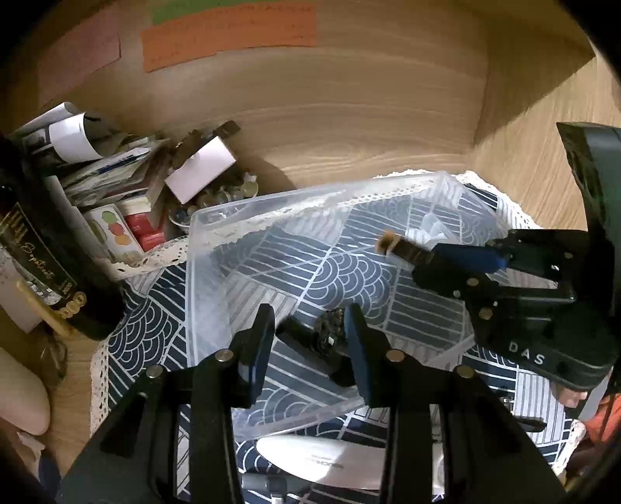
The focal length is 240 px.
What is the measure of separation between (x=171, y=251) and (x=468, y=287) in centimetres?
24.8

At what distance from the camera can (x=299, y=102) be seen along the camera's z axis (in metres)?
0.255

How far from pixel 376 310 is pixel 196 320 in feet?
0.467

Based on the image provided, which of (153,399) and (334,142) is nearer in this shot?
(153,399)

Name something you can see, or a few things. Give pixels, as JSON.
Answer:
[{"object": "black clip-on microphone", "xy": [311, 345]}, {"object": "white oval gadget", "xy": [322, 461]}]

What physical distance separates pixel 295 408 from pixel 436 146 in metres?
0.426

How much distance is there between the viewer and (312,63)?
0.723 ft

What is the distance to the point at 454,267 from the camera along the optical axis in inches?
5.04

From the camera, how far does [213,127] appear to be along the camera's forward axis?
24.5cm

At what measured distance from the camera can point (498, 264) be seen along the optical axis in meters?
0.125

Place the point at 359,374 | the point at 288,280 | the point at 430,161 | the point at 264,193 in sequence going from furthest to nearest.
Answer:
1. the point at 430,161
2. the point at 264,193
3. the point at 288,280
4. the point at 359,374

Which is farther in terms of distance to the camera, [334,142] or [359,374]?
[334,142]

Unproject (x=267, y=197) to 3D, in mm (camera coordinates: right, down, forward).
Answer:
(-34, -43, 186)

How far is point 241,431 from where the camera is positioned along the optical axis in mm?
73

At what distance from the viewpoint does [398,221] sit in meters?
0.278

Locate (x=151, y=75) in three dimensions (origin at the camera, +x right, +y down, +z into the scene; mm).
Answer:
(-181, -199, 169)

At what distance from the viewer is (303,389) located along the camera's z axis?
0.148 m

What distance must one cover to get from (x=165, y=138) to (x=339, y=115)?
0.227 meters
